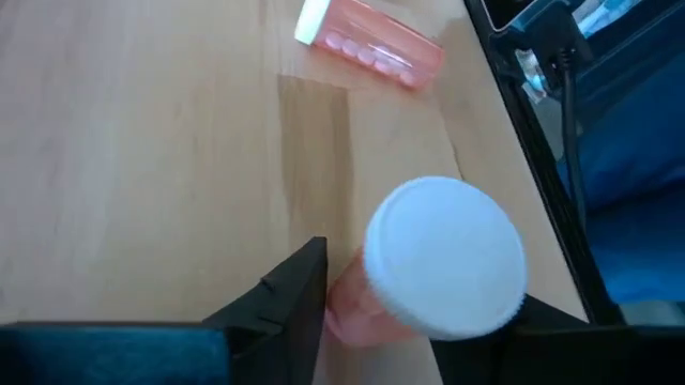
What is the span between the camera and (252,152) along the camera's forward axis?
127 mm

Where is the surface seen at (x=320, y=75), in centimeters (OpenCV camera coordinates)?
(-1.1, -5.4, 15.6)

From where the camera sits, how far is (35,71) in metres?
0.107

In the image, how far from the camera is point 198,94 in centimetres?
12.7

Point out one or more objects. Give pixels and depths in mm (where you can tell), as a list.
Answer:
- red-pink medicine bottle [353, 313]
- pink bottle [368, 48]: 153 mm
- white cap [444, 257]: 54 mm

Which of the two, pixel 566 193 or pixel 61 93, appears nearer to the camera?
pixel 61 93

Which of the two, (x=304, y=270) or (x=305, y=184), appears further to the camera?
(x=305, y=184)

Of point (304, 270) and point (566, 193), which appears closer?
point (304, 270)

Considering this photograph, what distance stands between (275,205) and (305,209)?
1.1 cm

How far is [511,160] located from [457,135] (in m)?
0.037

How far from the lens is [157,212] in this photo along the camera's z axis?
10.7 centimetres

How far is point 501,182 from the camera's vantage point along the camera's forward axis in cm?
17.9

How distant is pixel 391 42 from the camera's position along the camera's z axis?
0.151 m

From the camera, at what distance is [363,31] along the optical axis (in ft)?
0.485

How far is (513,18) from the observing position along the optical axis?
0.650 feet

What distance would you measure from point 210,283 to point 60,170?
5.4 centimetres

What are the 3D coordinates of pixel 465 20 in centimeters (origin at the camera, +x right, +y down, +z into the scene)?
(8.1, -11.7, 23.0)

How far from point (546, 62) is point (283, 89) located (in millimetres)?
155
